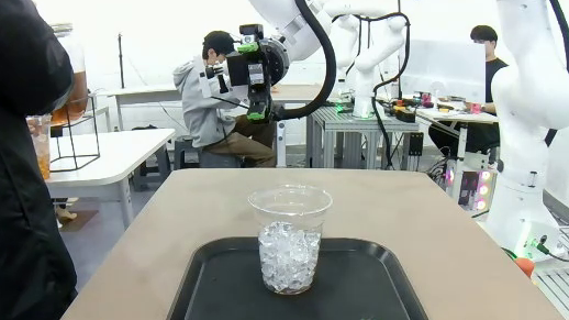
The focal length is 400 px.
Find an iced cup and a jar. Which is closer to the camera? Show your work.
Iced cup: at (279, 244), depth ≈ 40.8 cm
Jar: at (69, 116), depth ≈ 91.5 cm
Comparison: 40.8 < 91.5
Closer to the camera: iced cup
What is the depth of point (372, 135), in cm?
235.4
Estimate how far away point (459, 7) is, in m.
2.834
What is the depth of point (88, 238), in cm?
261.7
